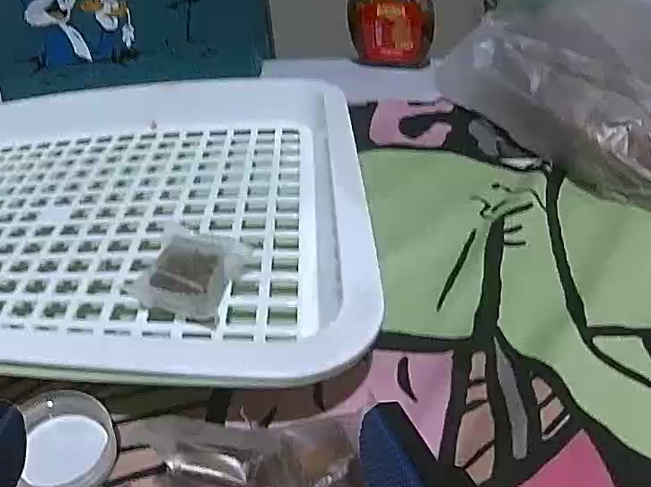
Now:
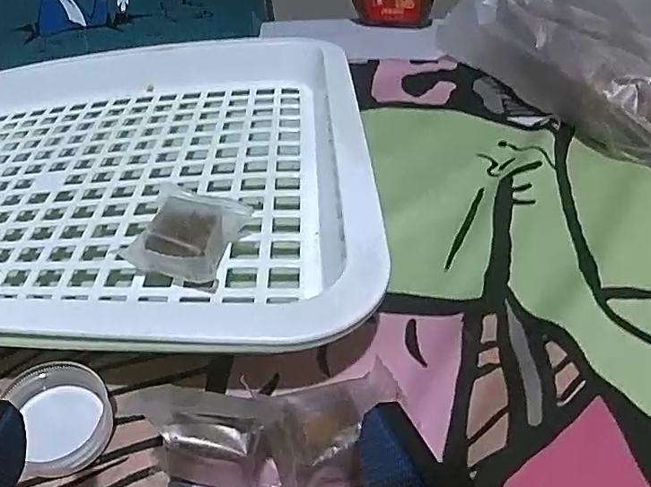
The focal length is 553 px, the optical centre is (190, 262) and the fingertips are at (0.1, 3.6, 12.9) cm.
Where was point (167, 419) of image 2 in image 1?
[170, 448]
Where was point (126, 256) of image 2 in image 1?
[130, 291]
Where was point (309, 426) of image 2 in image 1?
[305, 457]
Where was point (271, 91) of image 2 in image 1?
[272, 131]
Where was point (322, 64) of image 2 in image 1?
[322, 105]
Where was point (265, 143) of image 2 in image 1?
[265, 183]
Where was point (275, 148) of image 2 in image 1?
[275, 188]
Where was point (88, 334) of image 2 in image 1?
[93, 365]
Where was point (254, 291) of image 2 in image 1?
[254, 328]
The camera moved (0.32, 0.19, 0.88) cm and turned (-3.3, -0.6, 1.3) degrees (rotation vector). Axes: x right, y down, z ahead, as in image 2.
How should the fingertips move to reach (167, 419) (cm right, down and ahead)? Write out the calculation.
In image 1: (170, 448)
Lens distortion: small
Corrected for the turn = (170, 448) rotated by (3.3, 0.6, -1.3) degrees = (180, 413)
Shift in x = 180 - 167 = 13 px
Pixels from centre = 180 - 190 = -10 px
Depth = (focal length * move right - pixels from centre * move ahead) / shift = (553 * 0.32 - (-10) * 0.88) / 13 = (176.96 - (-8.8)) / 13 = 185.76 / 13 = 14.3 cm
Right of the camera = (x - centre x) * depth / focal length = (167 - 190) * 14.3 / 553 = -0.6 cm
Down from the camera = (y - centre y) * depth / focal length = (419 - 262) * 14.3 / 553 = 4.1 cm
From the fingertips = (right, down, depth) - fingertips = (-0.6, 4.1, 14.3) - (0.1, 3.6, 12.9) = (-0.7, 0.5, 1.4) cm
Between the fingers? maybe
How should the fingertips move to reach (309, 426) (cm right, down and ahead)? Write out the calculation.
In image 1: (305, 457)
Lens distortion: too large to triangulate
Estimated depth ~ 14.4 cm
Right of the camera ~ 3.3 cm
Down from the camera ~ 4.5 cm
From the fingertips = (right, down, depth) - fingertips = (3.3, 4.5, 14.4) - (0.1, 3.6, 12.9) = (3.2, 0.9, 1.5) cm
Between the fingers? maybe
